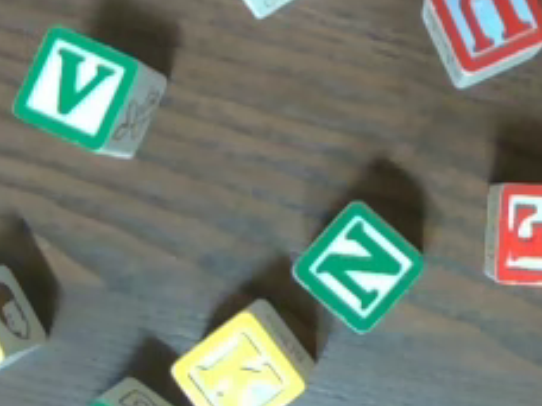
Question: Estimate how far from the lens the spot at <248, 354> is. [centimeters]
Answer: Somewhere near 23.6 cm.

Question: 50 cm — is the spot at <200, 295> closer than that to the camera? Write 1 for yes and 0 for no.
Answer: 1

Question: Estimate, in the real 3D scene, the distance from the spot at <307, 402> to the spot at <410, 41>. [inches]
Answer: I get 5.0 in.

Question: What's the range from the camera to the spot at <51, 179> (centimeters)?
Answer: Roughly 27.8 cm.

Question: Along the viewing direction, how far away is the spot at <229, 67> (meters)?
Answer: Maybe 0.268 m.

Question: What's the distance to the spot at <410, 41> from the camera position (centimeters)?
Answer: 25.9 cm from the camera.

